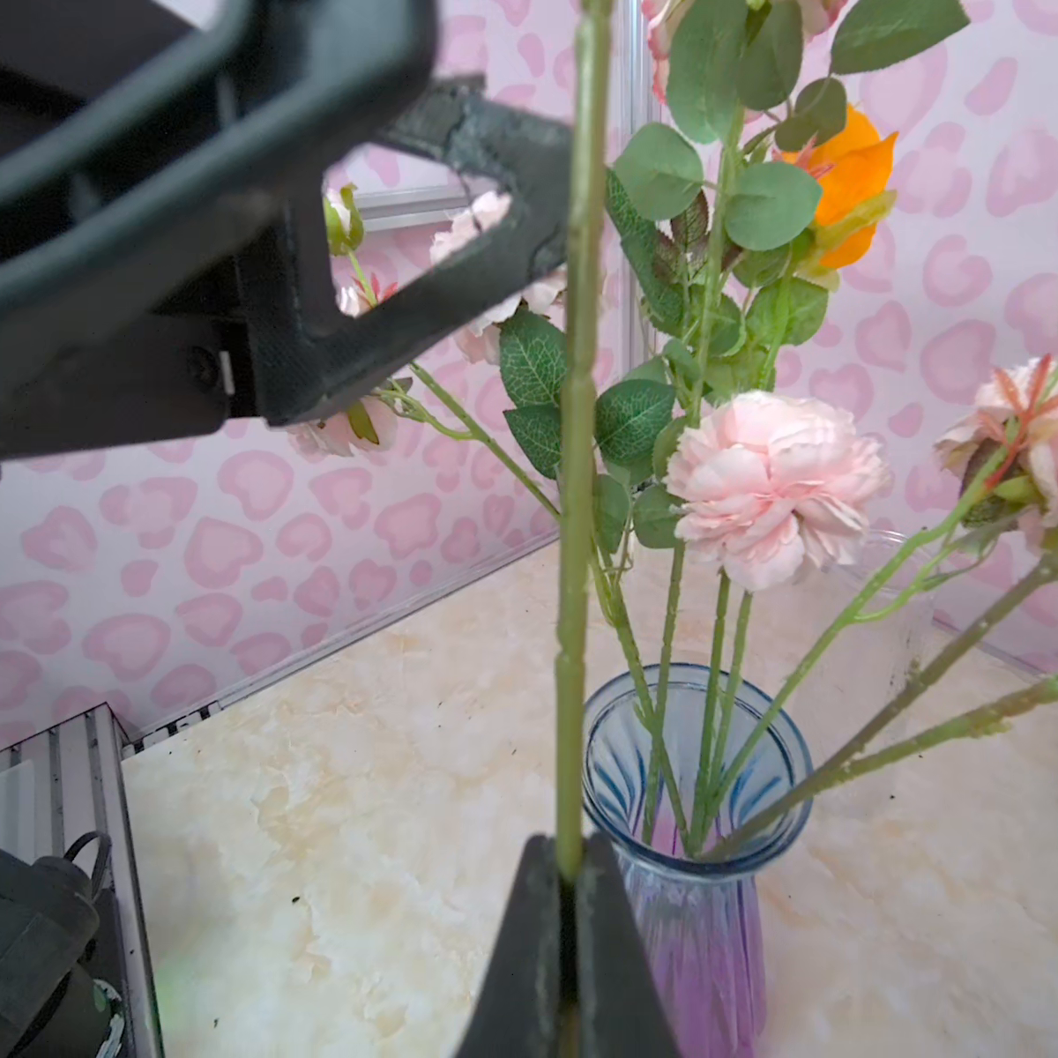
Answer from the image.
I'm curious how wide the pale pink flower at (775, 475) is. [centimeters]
Close to 6.9 cm.
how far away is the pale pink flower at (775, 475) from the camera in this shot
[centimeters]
I'd say 20.5 cm.
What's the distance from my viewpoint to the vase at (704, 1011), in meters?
0.292 m.
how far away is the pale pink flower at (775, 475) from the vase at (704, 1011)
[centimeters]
I'd say 25.5 cm.
